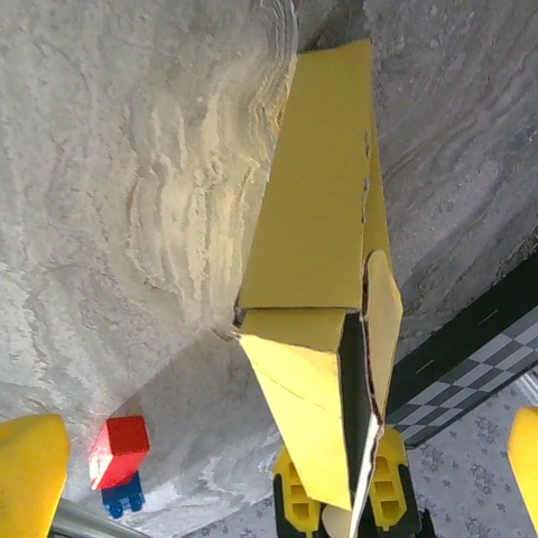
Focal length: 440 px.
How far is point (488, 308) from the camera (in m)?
0.428
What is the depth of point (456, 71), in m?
0.225
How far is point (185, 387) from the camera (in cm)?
34.9
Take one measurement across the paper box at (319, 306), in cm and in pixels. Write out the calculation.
Physical size ≈ 17.6 cm
Edges: (293, 462), (365, 41)
Size in pixels = √((365 − 293)² + (462 − 41)²) = 427 px
